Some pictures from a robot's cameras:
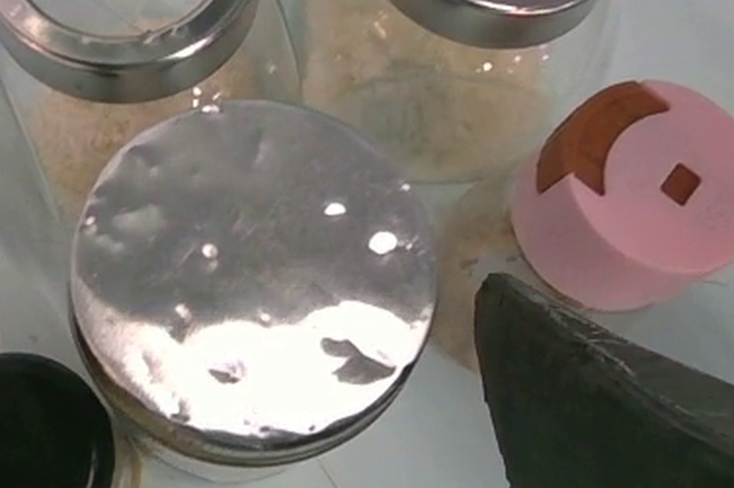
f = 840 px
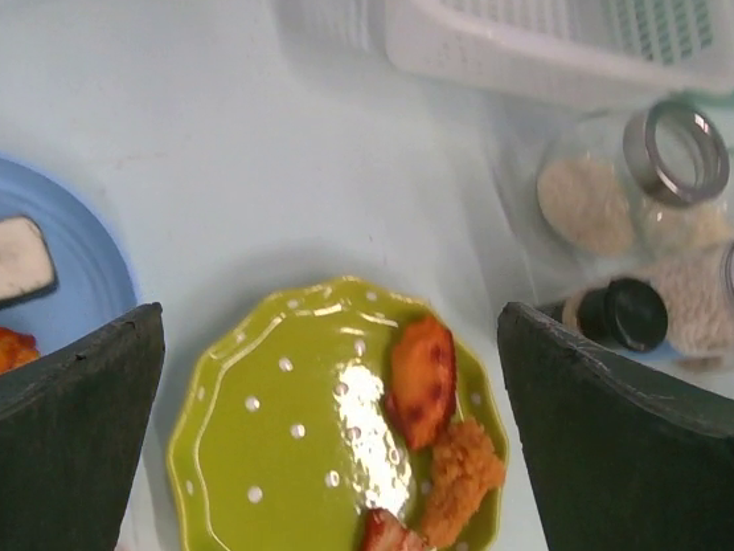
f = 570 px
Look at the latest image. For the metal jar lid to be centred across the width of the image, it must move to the left.
